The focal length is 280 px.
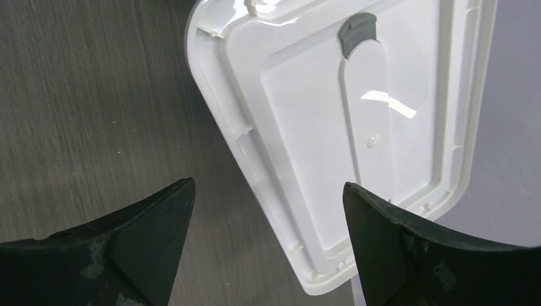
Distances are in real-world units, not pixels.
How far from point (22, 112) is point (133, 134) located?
101 millimetres

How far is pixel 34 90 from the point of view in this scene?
0.843 feet

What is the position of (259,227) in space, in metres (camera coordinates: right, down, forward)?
(-0.021, 0.130, 0.486)

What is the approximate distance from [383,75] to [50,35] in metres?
0.316

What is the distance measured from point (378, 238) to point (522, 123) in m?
0.620

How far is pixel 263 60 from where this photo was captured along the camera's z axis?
16.0cm

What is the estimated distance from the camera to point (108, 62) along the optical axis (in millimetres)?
310

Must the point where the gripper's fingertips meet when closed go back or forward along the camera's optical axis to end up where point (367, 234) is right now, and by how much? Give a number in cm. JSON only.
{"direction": "back", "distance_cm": 4.1}

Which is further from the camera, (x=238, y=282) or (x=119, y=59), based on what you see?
(x=238, y=282)

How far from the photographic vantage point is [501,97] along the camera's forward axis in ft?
1.755

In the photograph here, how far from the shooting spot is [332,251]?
0.890ft

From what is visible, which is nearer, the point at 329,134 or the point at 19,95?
the point at 329,134

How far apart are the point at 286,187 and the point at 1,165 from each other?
24.6 cm

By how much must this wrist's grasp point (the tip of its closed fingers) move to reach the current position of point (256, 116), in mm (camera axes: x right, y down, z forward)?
(-7, -40, 23)

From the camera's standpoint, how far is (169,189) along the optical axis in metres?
0.125

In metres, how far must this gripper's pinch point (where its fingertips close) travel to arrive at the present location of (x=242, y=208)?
0.319

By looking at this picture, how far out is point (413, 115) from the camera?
0.248 metres

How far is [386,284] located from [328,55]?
0.142 meters

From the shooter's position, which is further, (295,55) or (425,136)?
(425,136)

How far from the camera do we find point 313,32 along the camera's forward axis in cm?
16.9

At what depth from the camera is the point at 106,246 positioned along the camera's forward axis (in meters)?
0.071

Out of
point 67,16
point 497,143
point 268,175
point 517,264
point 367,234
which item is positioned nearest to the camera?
point 517,264

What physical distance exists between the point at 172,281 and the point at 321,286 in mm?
204

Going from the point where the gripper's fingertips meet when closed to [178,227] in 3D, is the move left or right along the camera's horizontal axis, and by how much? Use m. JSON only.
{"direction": "left", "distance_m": 0.040}

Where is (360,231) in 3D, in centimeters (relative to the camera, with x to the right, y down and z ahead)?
(3.8, 3.3, 11.8)

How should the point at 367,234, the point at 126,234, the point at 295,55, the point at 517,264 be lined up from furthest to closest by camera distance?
the point at 295,55 > the point at 367,234 > the point at 126,234 > the point at 517,264

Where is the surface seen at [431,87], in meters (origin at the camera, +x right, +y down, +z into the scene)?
(0.143, -0.060, 0.245)
